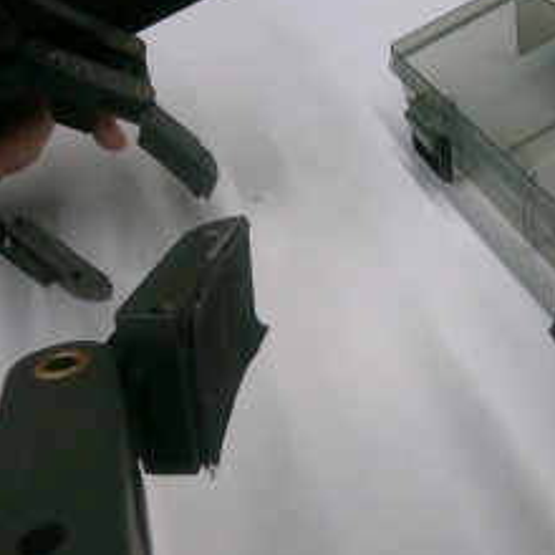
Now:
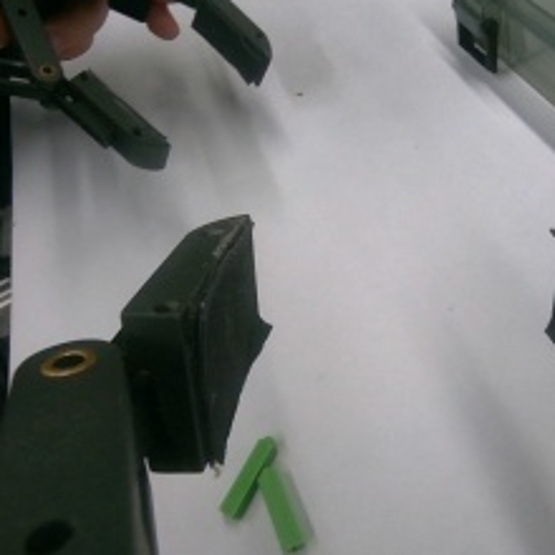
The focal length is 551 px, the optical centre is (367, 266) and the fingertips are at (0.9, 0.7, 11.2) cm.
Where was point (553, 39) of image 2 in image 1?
[504, 172]
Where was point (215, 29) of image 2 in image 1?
[160, 148]
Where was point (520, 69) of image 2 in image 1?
[475, 177]
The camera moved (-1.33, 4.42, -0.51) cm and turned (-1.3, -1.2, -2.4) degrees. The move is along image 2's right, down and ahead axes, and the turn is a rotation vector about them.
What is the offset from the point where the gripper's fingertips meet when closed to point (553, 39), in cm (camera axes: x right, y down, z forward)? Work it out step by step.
In image 1: (504, 172)
Lens distortion: small
Corrected for the turn = (504, 172) rotated by (1.3, 1.2, 2.4) degrees = (521, 165)
Shift in y = 165 - 39 = 126 px
Pixels from centre = 165 - 266 = -101 px
Depth = (focal length · move down - pixels from centre · move ahead) / shift = (551 · 4.42 - (-101) · (-0.51)) / 126 = (2435.42 - 51.51) / 126 = 2383.91 / 126 = 18.9 cm
Right of the camera = (x - centre x) · depth / focal length = (553 - 367) · 18.9 / 551 = 6.4 cm
Down from the camera = (y - centre y) · depth / focal length = (39 - 266) · 18.9 / 551 = -7.8 cm
Offset = (right, down, depth) - fingertips = (6.4, -7.8, 18.9) - (0.9, 0.7, 11.2) = (5.5, -8.5, 7.7) cm
Would the fingertips close on that exact spot? no
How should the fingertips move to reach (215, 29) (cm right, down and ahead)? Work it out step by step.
In image 1: (160, 148)
Lens distortion: small
Corrected for the turn = (160, 148) rotated by (1.3, 1.2, 2.4) degrees = (177, 127)
Shift in y = 127 - 29 = 98 px
Pixels from centre = 127 - 266 = -139 px
Depth = (focal length · move down - pixels from centre · move ahead) / shift = (551 · 4.42 - (-139) · (-0.51)) / 98 = (2435.42 - 70.89) / 98 = 2364.53 / 98 = 24.1 cm
Right of the camera = (x - centre x) · depth / focal length = (215 - 367) · 24.1 / 551 = -6.6 cm
Down from the camera = (y - centre y) · depth / focal length = (29 - 266) · 24.1 / 551 = -10.4 cm
Offset = (right, down, depth) - fingertips = (-6.6, -10.4, 24.1) - (0.9, 0.7, 11.2) = (-7.5, -11.1, 12.9) cm
Would the fingertips close on that exact spot? no
